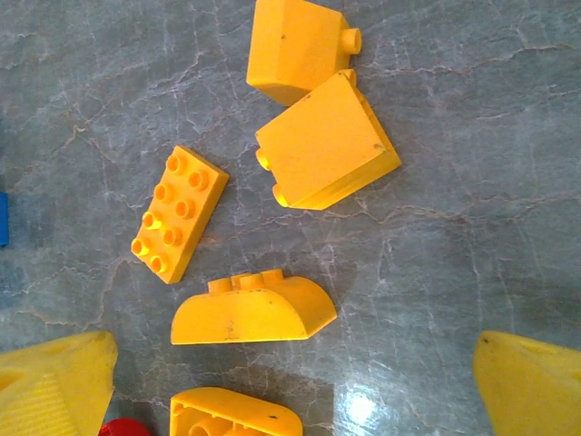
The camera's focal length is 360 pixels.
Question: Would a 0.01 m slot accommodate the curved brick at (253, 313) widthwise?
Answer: no

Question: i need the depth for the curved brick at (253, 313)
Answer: 0.130 m

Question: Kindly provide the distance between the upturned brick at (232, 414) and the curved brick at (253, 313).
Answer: 0.051 m

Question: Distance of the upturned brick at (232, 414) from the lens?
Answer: 0.147 m

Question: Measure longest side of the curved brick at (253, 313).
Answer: 0.064 m

